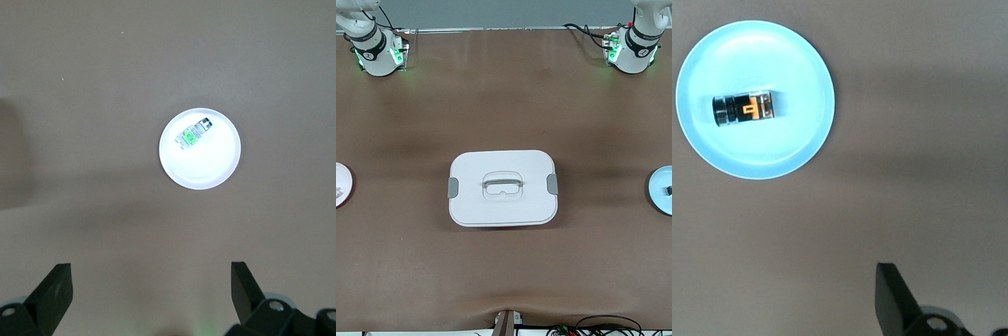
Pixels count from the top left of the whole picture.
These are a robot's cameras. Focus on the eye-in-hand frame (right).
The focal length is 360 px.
How far must the end effector move forward until its tips are level with the plate @ 762,156 (centimeters)? Just the number. 29.4
My fingers vs the switch @ 744,108: how far apart, left to right (centimeters)? Just the number. Count right as positive. -4.3
Find the depth of the switch @ 744,108. Use centimeters. Just the number. 40.3
Which side would I find the plate @ 762,156 on relative to my fingers, left or right? left
